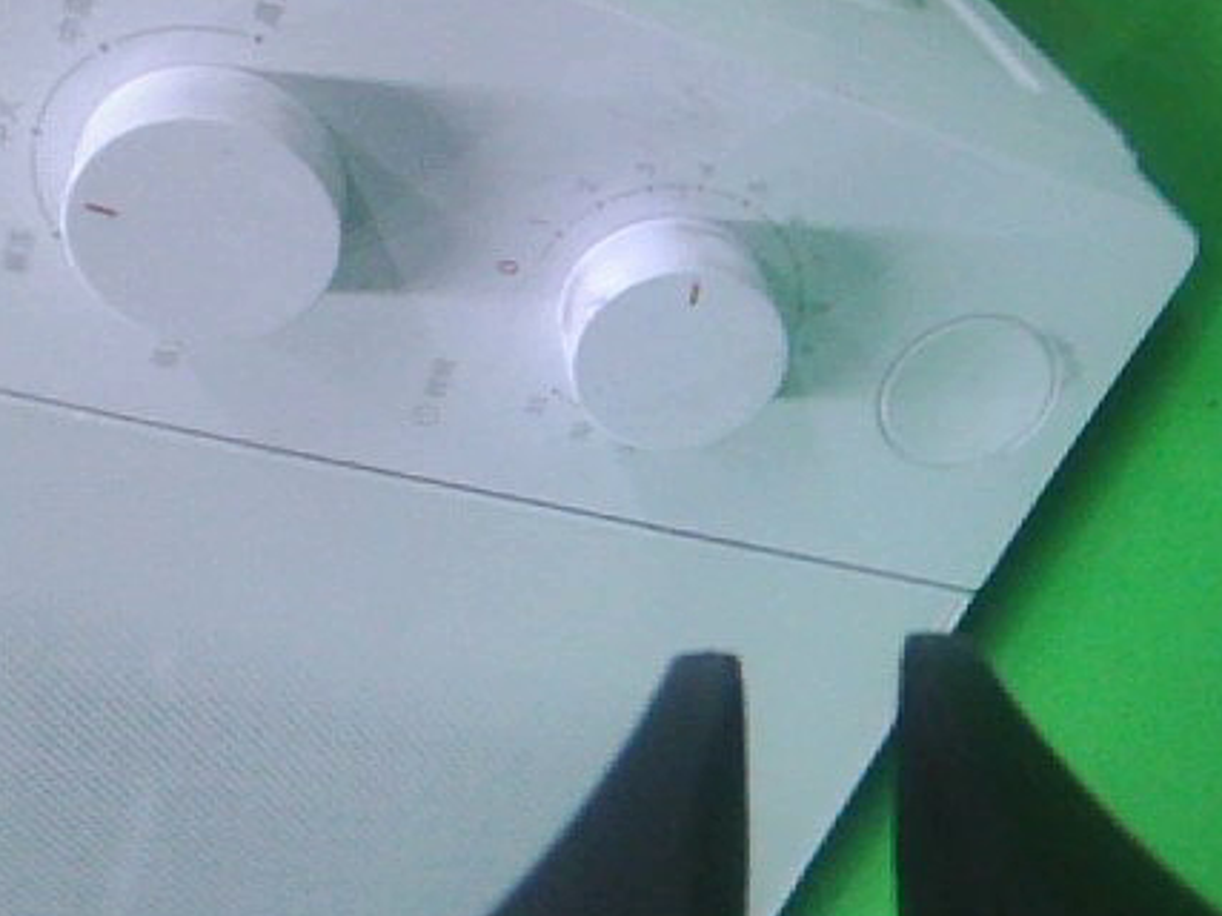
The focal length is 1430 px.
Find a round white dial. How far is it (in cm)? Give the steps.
Pixel: (201, 224)
Endpoints: (204, 67), (204, 339)
Size in the image = 339 - 67 = 272 px
Real size ~ 4.1 cm
Distance = focal length * real size / size in the image = 1430 * 4.1 / 272 = 21.6 cm
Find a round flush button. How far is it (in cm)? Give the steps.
Pixel: (971, 385)
Endpoints: (882, 418), (1053, 360)
Size in the image = sqrt((1053 - 882)**2 + (418 - 360)**2) = 181 px
Real size ~ 3.4 cm
Distance = focal length * real size / size in the image = 1430 * 3.4 / 181 = 26.9 cm
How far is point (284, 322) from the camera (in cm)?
21.8
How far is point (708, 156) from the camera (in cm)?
23.1
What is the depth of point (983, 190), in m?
0.25
